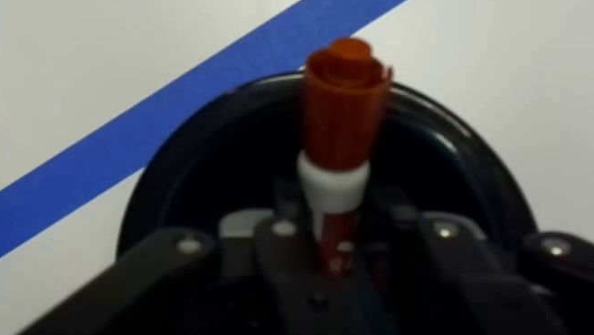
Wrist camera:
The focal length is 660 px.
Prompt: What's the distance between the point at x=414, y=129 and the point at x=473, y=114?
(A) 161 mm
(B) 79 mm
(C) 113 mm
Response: B

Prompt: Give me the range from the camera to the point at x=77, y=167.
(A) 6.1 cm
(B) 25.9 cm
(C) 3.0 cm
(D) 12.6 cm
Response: B

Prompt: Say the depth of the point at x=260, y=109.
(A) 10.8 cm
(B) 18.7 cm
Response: B

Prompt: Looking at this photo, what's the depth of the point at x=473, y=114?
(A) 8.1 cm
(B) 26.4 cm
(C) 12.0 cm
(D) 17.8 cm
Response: B

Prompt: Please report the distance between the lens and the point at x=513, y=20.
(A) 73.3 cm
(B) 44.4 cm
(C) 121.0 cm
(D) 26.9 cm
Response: D

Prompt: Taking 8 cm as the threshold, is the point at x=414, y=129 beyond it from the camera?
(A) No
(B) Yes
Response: B

